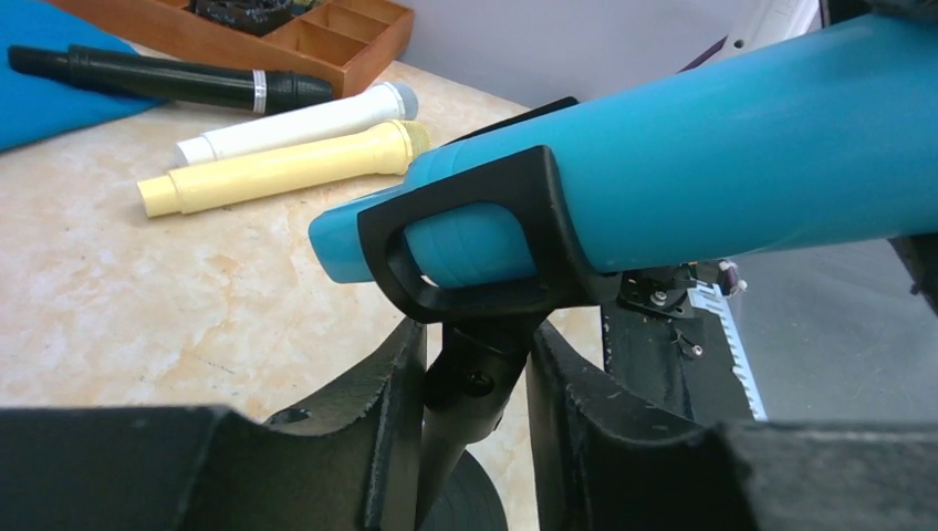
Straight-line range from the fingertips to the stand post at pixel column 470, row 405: 3.2 centimeters.
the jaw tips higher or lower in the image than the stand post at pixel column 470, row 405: Higher.
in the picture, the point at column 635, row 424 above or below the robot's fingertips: Below.
